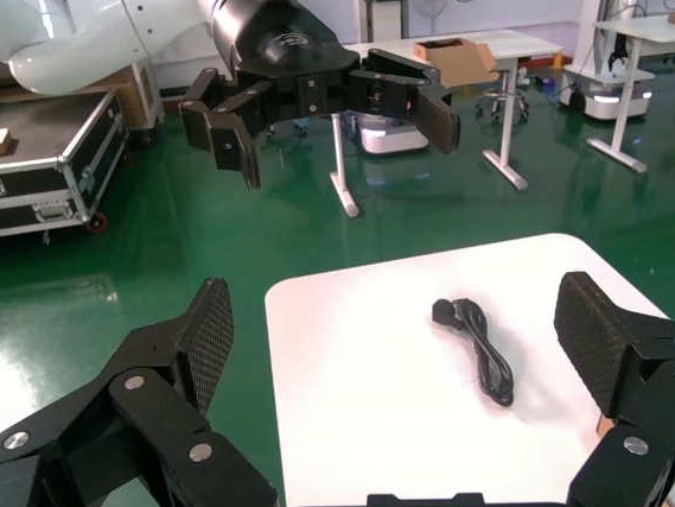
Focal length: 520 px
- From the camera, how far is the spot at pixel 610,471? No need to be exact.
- 3 inches
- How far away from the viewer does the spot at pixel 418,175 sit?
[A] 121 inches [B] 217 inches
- A
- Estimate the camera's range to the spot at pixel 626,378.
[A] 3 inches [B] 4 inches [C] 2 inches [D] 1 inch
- B
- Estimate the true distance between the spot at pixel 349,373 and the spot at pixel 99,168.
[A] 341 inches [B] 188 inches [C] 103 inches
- C
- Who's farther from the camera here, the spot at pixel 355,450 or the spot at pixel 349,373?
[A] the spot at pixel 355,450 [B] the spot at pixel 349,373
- B
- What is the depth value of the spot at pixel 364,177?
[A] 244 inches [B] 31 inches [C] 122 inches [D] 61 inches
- C
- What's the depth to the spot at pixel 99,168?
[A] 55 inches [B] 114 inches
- B
